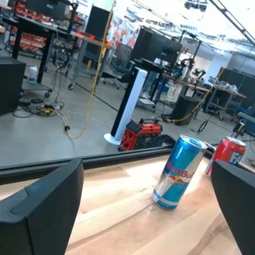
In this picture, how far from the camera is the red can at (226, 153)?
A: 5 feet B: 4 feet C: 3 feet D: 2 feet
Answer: D
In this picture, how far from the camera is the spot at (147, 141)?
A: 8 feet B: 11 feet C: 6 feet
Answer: A
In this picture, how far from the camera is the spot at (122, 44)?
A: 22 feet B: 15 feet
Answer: B
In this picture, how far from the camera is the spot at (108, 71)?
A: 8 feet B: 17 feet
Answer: B
